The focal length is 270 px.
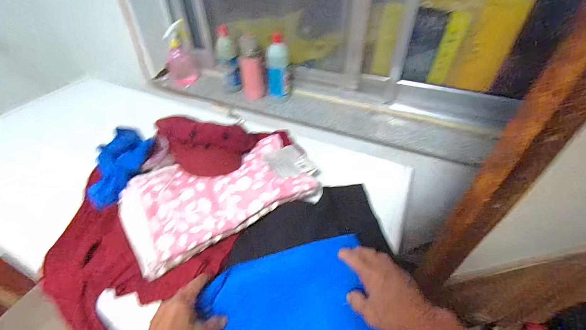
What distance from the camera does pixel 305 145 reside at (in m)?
0.706

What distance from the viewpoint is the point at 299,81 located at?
34.79 inches

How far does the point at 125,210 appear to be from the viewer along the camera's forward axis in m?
0.446

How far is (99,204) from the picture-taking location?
48.6 cm

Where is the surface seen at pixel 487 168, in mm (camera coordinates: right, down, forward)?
(237, 4, 330)

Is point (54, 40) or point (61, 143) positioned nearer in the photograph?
point (61, 143)

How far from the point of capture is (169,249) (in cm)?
40.6

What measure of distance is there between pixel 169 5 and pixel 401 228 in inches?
39.27

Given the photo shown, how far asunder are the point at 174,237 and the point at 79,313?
0.187m

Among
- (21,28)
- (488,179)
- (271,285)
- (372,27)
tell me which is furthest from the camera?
(21,28)

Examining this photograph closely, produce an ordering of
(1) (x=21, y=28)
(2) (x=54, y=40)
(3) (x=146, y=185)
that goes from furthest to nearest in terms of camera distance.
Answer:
(2) (x=54, y=40) → (1) (x=21, y=28) → (3) (x=146, y=185)

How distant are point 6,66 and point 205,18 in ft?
2.821

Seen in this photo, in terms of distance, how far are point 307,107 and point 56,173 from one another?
2.951ft

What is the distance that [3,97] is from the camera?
108.2 centimetres

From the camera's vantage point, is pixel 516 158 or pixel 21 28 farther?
pixel 21 28

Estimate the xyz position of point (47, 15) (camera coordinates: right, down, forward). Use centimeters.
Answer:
(-98.6, -60.0, 109.2)

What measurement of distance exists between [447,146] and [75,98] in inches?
46.19

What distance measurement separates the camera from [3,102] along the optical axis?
107.9 centimetres

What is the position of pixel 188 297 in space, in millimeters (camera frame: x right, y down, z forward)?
(-130, 165, 339)

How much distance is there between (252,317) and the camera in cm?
38.0

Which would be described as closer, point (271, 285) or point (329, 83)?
point (271, 285)

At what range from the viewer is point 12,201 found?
851 millimetres

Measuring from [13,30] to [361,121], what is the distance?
1338 mm
